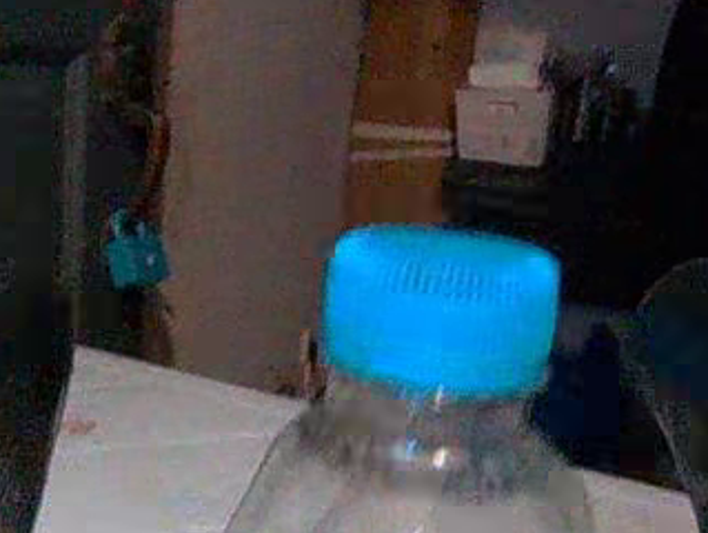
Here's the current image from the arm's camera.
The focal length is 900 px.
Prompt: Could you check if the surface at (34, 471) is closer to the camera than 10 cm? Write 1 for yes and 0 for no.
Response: 1

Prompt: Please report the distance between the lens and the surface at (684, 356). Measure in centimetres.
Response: 9.3 cm.

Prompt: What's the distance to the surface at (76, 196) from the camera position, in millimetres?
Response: 848 mm.

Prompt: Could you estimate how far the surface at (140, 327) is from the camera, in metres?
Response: 0.955 m.

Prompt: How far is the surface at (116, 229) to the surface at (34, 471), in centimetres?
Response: 83.4 cm.

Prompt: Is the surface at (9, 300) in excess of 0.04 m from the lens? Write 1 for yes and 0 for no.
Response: 1

